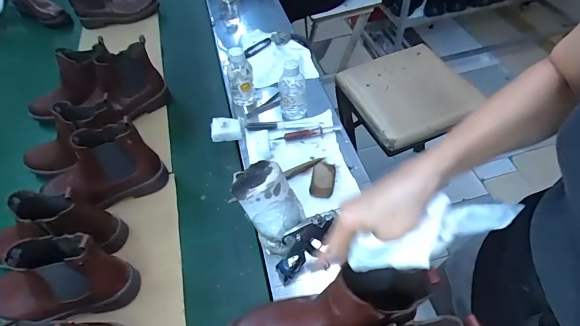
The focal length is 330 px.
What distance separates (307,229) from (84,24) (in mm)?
1159

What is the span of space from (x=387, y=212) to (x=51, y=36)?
1.439 metres

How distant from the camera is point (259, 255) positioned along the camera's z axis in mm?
597

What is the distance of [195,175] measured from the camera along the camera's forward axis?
713 mm

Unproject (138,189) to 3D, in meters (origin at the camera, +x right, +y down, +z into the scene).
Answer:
(-0.311, 0.054, 0.680)

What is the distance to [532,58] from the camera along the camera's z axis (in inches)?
87.87

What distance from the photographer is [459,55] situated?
2080 millimetres

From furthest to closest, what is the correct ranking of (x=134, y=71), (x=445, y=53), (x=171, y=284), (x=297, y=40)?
(x=445, y=53), (x=297, y=40), (x=134, y=71), (x=171, y=284)

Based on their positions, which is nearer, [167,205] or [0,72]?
[167,205]

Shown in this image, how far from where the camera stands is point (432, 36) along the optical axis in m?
2.129

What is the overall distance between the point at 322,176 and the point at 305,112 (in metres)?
0.193

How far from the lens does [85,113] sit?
0.681m

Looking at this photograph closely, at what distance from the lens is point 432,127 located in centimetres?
79.5

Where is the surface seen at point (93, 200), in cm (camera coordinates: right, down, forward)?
(-39.7, 7.5, 67.2)

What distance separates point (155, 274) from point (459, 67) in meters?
2.122

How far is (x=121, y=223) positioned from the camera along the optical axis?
0.628 meters

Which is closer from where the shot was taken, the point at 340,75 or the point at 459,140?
the point at 459,140

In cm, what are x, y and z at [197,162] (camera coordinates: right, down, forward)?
(-20.1, -0.2, 72.2)

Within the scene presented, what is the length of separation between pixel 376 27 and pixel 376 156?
4.192ft

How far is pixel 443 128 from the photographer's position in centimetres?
80.2

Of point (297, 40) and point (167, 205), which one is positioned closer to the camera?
point (167, 205)

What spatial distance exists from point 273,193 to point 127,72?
526mm

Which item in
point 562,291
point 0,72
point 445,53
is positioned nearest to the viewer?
point 562,291
